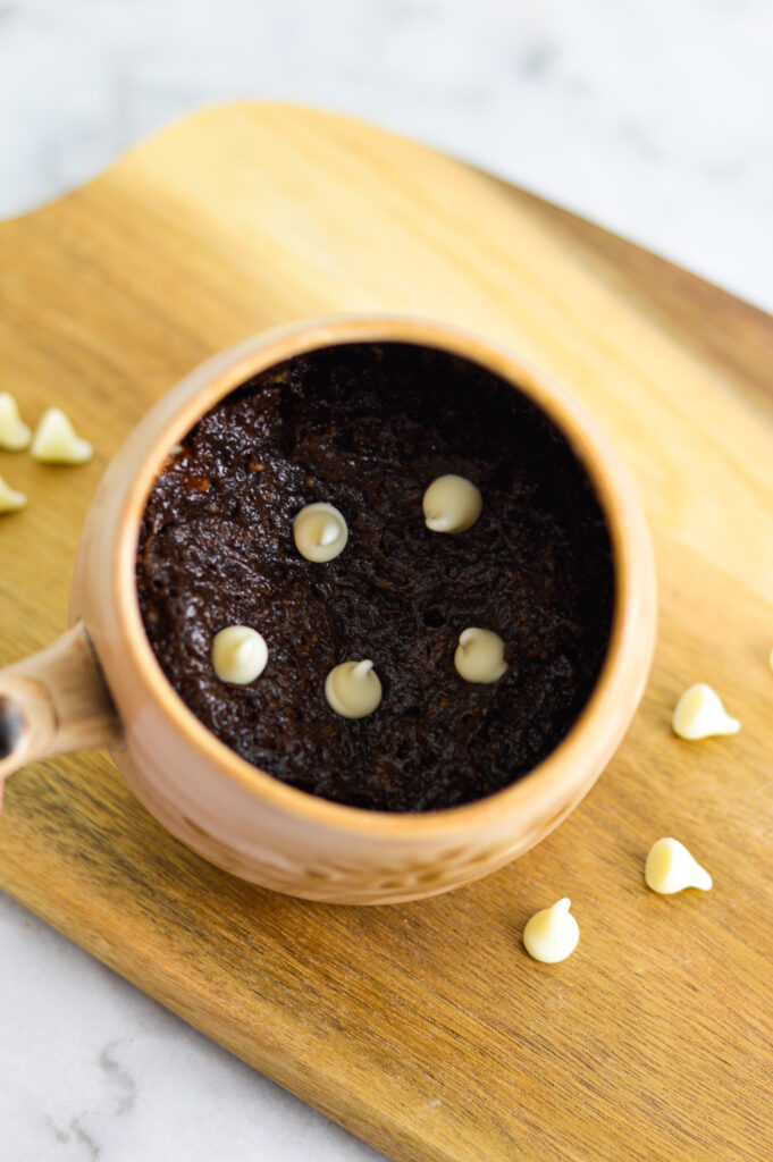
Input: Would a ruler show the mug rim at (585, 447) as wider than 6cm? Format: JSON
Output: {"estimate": true}
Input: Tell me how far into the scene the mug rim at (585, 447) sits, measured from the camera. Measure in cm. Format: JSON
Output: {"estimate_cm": 28.4}
